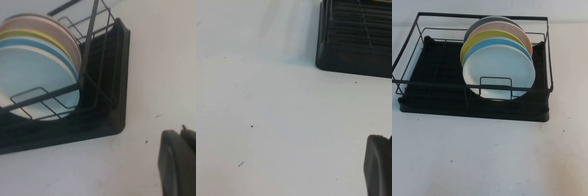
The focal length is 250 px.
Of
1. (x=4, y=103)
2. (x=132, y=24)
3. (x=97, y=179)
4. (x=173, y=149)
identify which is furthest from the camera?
(x=132, y=24)

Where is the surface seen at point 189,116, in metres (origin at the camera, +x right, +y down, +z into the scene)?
(0.132, 0.028, 0.369)

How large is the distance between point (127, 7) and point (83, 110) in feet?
1.235

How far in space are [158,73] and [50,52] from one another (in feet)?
0.648

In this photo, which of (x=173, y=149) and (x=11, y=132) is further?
(x=11, y=132)

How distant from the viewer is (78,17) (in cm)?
74.3

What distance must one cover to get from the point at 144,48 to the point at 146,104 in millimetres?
155

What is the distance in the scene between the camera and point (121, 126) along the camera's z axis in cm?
41.1

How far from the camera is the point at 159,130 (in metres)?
0.380

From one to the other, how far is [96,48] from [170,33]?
159 millimetres

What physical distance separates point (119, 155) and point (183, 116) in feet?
0.365

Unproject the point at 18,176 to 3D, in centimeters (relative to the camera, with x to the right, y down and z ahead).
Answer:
(-15.5, 15.4, 47.4)

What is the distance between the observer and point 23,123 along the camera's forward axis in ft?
1.670

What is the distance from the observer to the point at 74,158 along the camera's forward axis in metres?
0.429

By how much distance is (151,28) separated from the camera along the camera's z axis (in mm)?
558

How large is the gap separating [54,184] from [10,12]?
0.564 meters

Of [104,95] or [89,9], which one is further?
[89,9]

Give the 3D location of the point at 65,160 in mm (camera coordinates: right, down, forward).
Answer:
(-58, 112, 439)

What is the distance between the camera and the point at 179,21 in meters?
0.522

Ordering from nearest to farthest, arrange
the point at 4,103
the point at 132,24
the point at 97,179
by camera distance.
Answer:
the point at 97,179 < the point at 4,103 < the point at 132,24

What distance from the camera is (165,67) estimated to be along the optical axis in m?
0.459

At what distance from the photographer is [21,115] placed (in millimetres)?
502

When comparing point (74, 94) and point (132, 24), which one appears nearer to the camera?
point (74, 94)
